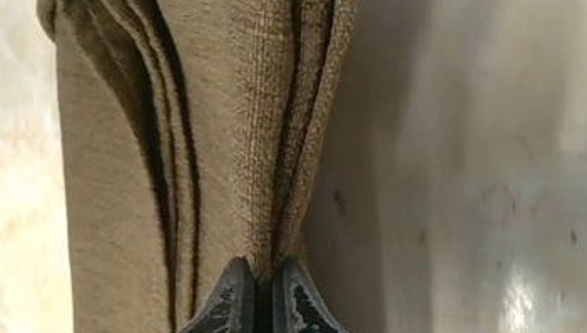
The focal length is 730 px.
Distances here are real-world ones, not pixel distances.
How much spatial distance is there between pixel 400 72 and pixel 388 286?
5.0 centimetres

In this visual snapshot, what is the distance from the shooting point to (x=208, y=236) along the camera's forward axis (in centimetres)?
20.3

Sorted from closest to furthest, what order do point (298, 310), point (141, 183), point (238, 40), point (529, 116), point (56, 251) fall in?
point (298, 310) → point (529, 116) → point (238, 40) → point (141, 183) → point (56, 251)

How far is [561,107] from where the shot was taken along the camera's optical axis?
0.128 metres

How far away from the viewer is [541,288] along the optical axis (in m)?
0.138

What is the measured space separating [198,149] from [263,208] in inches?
2.24

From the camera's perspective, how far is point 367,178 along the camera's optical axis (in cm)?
16.8

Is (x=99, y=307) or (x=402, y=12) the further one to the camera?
(x=99, y=307)

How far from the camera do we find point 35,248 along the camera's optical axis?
1.147ft

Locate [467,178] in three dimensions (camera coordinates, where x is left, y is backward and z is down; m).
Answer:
(-0.035, -0.146, 0.002)

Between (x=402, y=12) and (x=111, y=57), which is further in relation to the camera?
(x=111, y=57)

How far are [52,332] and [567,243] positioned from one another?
0.290 m

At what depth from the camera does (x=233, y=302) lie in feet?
0.372

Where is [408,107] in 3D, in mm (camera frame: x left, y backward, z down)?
(-25, -154, -12)

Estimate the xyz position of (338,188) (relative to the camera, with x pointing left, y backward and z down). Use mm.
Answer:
(-11, -176, 5)

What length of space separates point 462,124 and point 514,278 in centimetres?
3.2

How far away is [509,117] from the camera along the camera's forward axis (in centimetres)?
13.6

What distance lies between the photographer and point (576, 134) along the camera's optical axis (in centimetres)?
12.6

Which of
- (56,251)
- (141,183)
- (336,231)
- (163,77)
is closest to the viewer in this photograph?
(336,231)

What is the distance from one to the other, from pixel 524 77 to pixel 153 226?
0.128 metres

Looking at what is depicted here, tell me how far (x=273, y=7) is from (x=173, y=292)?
0.113 meters

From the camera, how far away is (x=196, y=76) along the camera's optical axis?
0.185 metres
